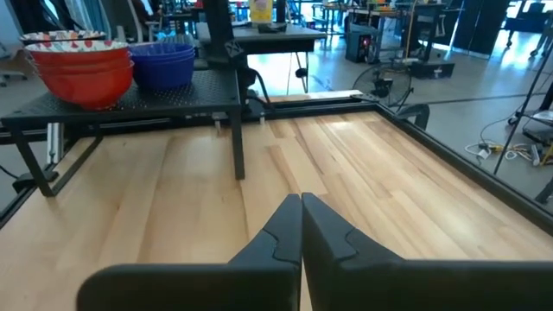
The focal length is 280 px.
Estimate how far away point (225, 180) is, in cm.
48.1
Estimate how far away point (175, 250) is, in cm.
35.1
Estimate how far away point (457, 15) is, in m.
4.197
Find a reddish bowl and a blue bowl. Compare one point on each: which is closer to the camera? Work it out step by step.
Reddish bowl: at (92, 91), depth ≈ 37.5 cm
Blue bowl: at (160, 76), depth ≈ 46.5 cm
Depths: 37.5 < 46.5
Closer to the camera: reddish bowl
